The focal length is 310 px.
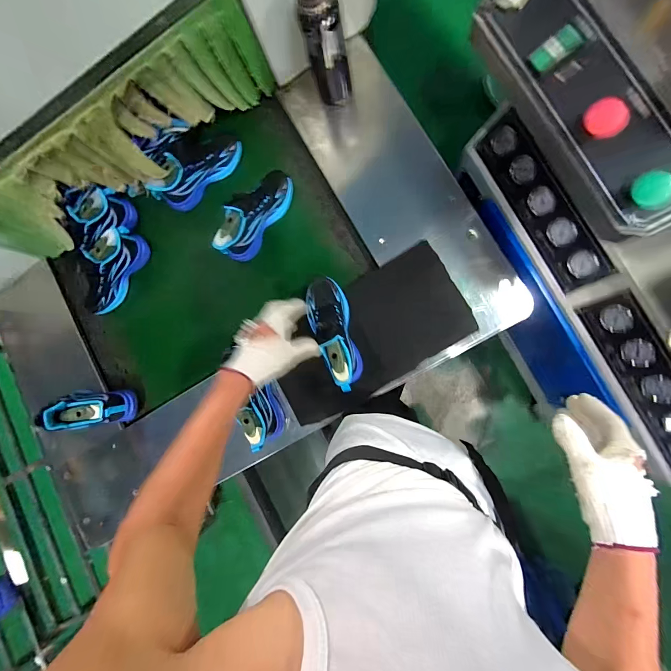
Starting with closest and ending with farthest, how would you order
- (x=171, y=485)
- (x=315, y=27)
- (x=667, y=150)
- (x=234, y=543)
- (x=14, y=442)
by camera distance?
(x=171, y=485), (x=667, y=150), (x=315, y=27), (x=14, y=442), (x=234, y=543)

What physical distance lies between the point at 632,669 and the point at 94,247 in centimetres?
110.5

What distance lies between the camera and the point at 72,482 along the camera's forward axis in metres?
0.825

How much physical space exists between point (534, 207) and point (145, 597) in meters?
0.875

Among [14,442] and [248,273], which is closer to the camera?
[248,273]

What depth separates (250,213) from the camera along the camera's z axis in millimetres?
702

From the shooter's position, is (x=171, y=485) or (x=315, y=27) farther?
(x=315, y=27)

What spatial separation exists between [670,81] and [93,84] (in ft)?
2.981

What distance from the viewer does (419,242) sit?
70.8cm

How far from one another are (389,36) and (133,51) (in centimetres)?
138.2

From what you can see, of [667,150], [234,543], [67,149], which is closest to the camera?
[667,150]

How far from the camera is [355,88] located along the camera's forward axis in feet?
2.493

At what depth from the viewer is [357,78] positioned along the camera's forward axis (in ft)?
2.463

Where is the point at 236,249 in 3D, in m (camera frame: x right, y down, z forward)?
(-0.230, -0.201, 0.726)

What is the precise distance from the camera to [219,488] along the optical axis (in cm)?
139.7

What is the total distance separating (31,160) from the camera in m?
0.647

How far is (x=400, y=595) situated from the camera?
0.212 m

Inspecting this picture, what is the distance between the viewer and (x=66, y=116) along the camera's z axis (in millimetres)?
602

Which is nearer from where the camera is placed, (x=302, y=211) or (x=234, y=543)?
(x=302, y=211)

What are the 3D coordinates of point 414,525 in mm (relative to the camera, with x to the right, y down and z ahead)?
(79, 190, 313)

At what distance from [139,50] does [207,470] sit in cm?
75.1

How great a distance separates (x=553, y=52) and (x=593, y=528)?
1.958ft

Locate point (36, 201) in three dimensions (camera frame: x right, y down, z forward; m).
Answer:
(-0.676, -0.302, 0.705)
